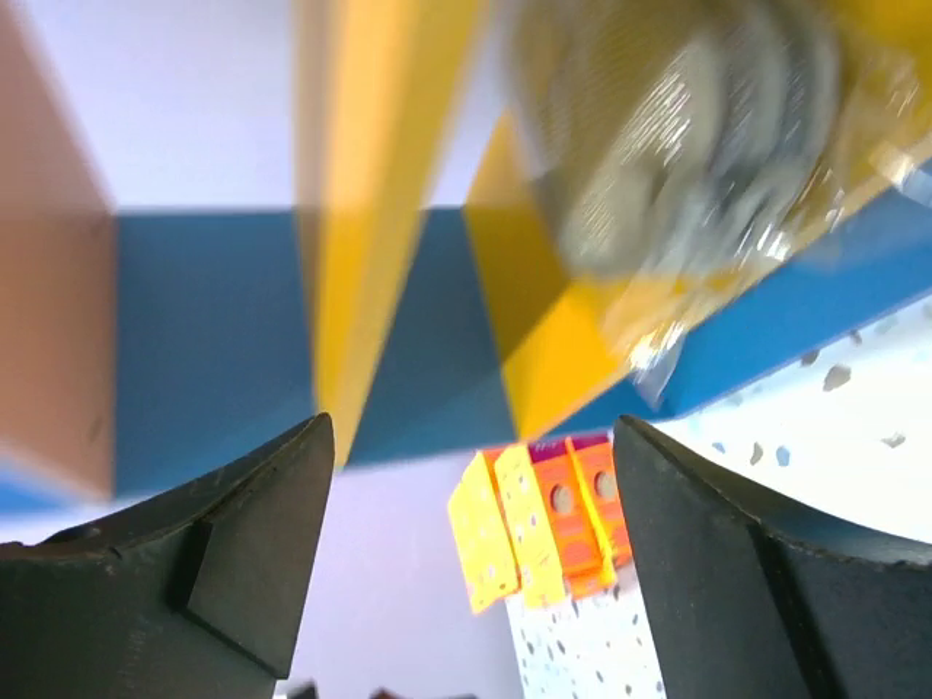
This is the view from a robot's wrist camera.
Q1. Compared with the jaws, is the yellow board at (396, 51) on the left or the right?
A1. Left.

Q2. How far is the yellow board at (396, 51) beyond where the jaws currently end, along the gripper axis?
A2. Around 0.017 meters.

